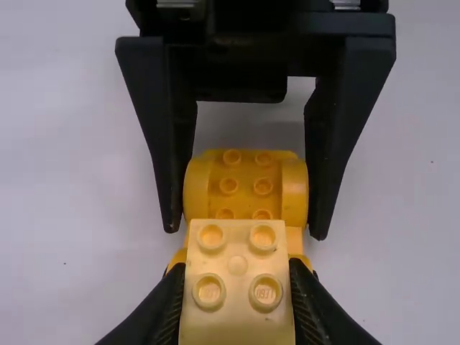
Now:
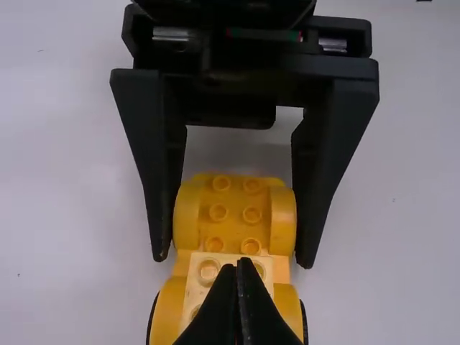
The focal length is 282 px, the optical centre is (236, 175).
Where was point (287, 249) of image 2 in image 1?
moved
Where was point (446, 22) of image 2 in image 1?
out of view
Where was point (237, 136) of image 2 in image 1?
[249, 115]
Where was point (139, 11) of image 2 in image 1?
out of view
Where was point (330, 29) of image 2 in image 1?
moved
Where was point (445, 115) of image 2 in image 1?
out of view
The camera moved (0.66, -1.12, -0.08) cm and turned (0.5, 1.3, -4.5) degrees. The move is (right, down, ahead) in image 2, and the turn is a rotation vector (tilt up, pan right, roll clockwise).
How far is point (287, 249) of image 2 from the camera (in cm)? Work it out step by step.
In image 1: it moved, so can't triangulate
Estimated depth ~ 12.2 cm
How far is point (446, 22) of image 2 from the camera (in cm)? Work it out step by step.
In image 1: out of view, so can't triangulate
Estimated depth ~ 25.9 cm
